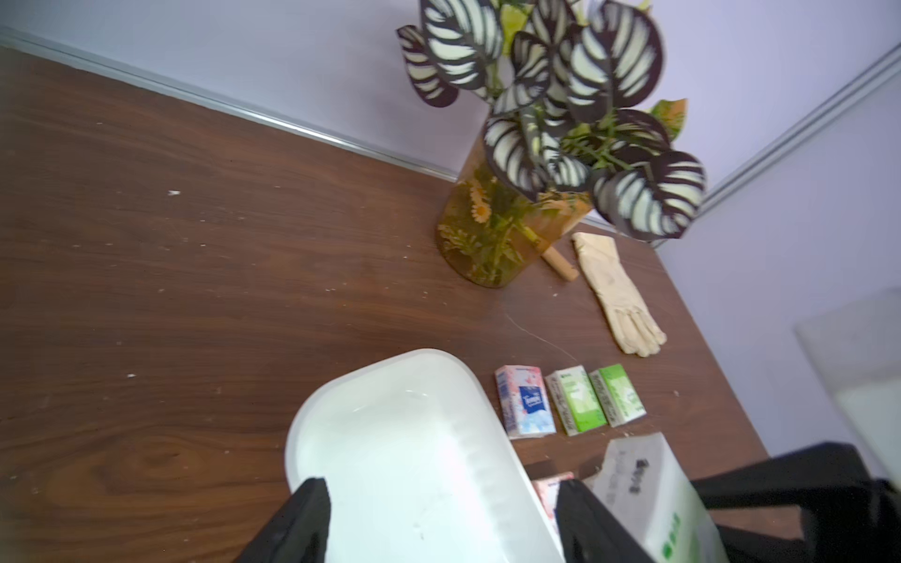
the pink packet observed depth: 0.357m
the pink packet width, estimated: 0.055m
